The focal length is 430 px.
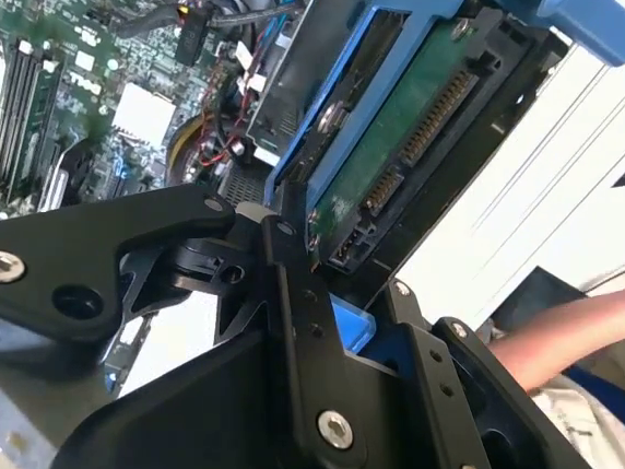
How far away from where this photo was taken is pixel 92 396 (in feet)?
0.216

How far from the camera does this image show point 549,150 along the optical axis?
18.23 inches

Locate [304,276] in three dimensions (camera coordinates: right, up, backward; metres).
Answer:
(-0.002, -0.010, -0.101)

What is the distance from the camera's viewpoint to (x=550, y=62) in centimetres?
9.6

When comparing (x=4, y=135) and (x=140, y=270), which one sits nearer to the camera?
(x=140, y=270)

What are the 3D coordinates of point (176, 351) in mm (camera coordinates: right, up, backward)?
(-110, -94, -346)

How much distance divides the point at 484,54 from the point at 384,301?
6.7cm

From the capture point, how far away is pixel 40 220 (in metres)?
0.078

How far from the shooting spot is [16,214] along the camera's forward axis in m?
0.444

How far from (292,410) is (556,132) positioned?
18.98 inches

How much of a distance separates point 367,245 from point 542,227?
48.5 cm

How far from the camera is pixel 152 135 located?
1.344ft

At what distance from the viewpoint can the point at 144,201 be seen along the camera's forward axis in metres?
0.098

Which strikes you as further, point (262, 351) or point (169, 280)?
point (169, 280)

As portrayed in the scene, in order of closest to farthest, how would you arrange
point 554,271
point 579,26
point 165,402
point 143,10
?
point 165,402
point 579,26
point 143,10
point 554,271

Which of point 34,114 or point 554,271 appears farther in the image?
point 554,271

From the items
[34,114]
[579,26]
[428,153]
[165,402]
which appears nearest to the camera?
[165,402]

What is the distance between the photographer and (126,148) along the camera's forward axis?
0.417 metres

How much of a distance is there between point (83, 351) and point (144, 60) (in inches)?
14.93

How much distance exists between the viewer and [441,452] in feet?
0.239

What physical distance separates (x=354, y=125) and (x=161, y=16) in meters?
0.122

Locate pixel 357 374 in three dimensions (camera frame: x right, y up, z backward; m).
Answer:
(0.010, -0.030, -0.091)

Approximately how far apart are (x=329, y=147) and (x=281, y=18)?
188mm
